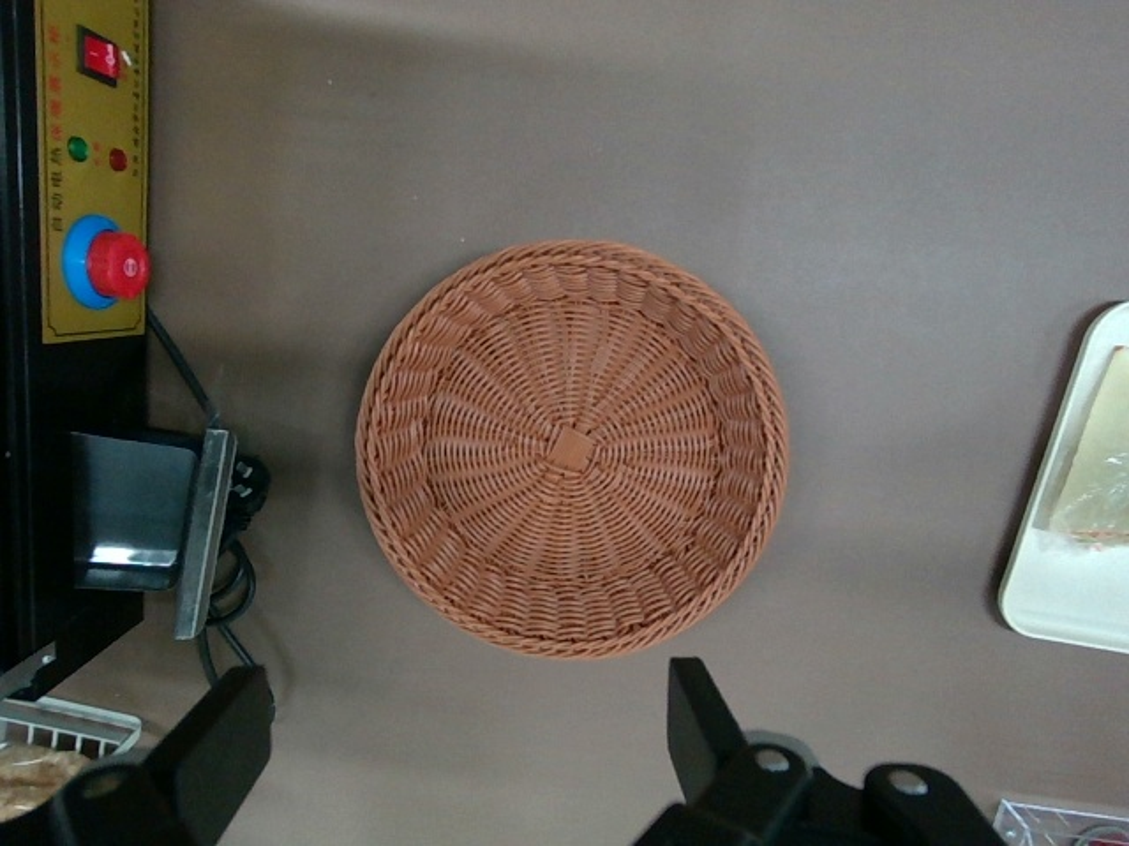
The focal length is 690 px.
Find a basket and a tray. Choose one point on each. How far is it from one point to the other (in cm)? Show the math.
Basket: pixel (459, 386), depth ≈ 50.0 cm
Tray: pixel (1068, 596), depth ≈ 53.8 cm
Gap across the image ≈ 50.2 cm
Depth gap = 53.8 - 50.0 = 3.8 cm
Total distance = √(gap across the image² + depth gap²) = √(50.2² + 3.8²) = 50.3 cm
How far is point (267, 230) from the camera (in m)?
0.492
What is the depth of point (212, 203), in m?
0.489
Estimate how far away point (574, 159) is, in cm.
48.0
